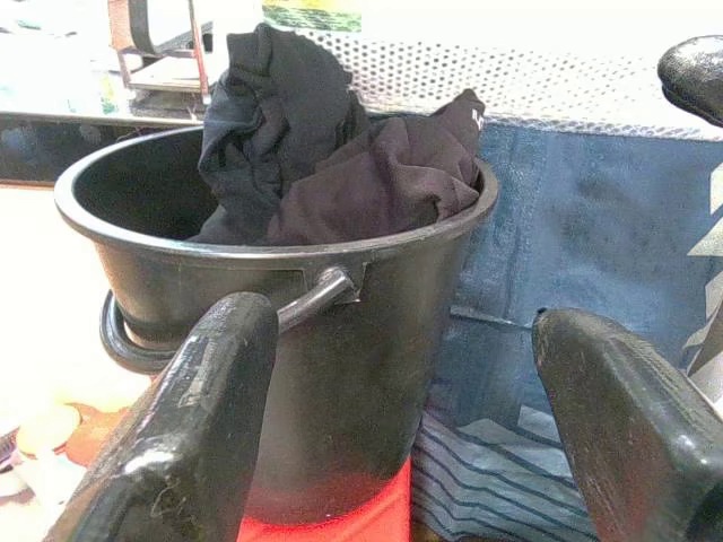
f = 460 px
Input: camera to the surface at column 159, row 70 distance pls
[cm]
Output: Roughly 63.8 centimetres.
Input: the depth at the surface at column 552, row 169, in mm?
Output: Roughly 451 millimetres.
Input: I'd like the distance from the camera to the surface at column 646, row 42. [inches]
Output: Roughly 14.9 inches.
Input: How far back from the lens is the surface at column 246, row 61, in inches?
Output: Roughly 13.4 inches.
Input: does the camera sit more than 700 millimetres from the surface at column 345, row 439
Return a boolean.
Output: False
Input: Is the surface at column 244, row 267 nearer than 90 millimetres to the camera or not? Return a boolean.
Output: False
